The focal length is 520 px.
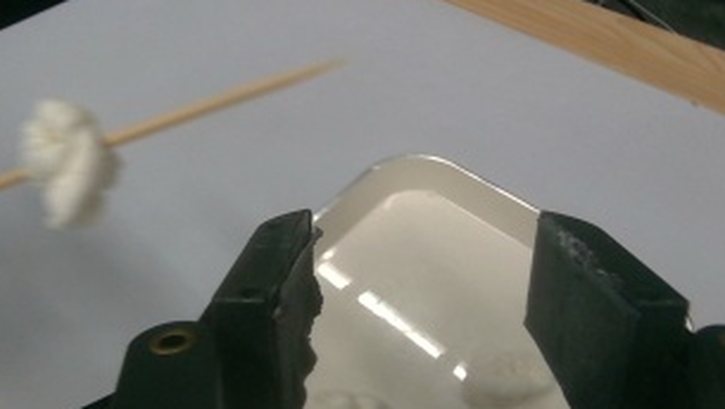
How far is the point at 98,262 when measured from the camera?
0.241m

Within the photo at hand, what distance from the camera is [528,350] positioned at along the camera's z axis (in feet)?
0.657

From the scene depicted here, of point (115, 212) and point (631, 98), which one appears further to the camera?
point (631, 98)

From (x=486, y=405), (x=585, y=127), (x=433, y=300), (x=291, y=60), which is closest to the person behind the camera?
(x=486, y=405)

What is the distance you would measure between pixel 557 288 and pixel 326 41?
29.2cm

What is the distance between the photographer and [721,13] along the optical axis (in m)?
1.464

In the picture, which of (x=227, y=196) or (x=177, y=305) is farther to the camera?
(x=227, y=196)

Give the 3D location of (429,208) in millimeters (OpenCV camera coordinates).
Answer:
(32, 2, 249)

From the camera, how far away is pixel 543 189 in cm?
25.7

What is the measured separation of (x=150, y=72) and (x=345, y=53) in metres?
0.125

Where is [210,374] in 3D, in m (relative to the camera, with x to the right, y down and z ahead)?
(-0.018, 0.020, 0.062)

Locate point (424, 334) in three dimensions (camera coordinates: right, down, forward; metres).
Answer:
(0.025, 0.053, 0.208)

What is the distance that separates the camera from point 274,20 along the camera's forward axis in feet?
1.204

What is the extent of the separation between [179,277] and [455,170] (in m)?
0.136

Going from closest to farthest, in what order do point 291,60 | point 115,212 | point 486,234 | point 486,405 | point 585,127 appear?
1. point 486,405
2. point 486,234
3. point 115,212
4. point 585,127
5. point 291,60

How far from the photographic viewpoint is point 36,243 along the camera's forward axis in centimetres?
25.0

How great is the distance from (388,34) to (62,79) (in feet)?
0.695

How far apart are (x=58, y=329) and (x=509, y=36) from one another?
0.305 metres

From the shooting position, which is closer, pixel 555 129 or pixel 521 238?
pixel 521 238

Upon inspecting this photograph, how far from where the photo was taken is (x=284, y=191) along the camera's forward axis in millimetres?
264

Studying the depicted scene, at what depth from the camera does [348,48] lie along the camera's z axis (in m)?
0.341

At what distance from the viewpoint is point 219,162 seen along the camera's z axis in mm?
279

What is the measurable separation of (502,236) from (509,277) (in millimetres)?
21
